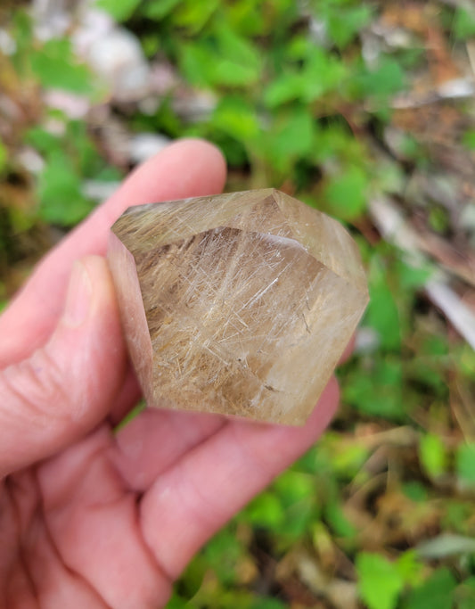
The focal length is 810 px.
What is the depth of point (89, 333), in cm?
19.6
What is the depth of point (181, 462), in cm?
23.0
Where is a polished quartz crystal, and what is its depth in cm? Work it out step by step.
Position in the image: (236, 301)
Endpoints: (111, 271), (354, 330)
Size in the image = √((354 − 111)² + (330 − 271)²) = 250 px
Physical size ≈ 5.7 cm
Distance = focal length × physical size ÷ size in the image = 810 × 5.7 ÷ 250 = 18.5 cm
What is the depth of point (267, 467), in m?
0.230
